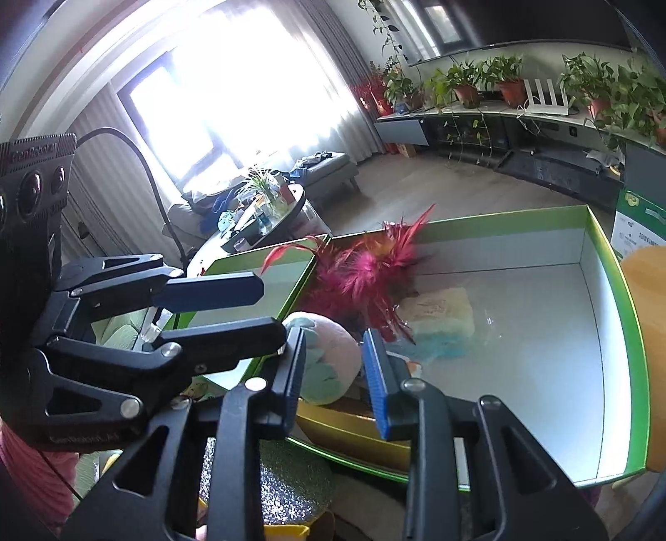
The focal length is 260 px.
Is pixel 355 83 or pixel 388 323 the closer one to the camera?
pixel 388 323

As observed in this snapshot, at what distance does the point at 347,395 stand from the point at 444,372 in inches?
3.20

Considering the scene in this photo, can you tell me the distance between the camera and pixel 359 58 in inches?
72.11

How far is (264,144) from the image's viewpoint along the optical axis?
2.258 meters

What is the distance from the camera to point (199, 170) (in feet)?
7.120

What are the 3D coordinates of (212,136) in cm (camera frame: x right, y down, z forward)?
(-121.3, -133.2, 205.7)

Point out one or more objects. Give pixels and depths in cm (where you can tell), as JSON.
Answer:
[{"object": "plush strawberry", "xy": [329, 358], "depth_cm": 16.1}, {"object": "red feathers", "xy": [366, 275], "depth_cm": 21.7}, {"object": "gold box", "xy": [346, 429], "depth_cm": 13.9}, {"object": "green box", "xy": [620, 316]}]

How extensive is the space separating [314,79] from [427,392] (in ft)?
9.042

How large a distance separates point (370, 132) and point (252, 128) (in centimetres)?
118.3

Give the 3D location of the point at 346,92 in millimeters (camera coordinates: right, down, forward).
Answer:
(108, -1771, 2077)

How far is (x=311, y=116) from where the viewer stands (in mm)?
2205

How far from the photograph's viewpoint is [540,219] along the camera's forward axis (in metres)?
0.166

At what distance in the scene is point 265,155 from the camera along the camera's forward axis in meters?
2.310

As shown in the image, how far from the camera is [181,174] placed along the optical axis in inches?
82.96

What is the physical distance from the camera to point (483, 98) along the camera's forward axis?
1.064 meters

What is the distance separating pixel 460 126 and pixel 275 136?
1.749m

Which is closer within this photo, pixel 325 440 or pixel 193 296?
pixel 193 296

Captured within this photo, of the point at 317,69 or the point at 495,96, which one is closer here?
the point at 495,96
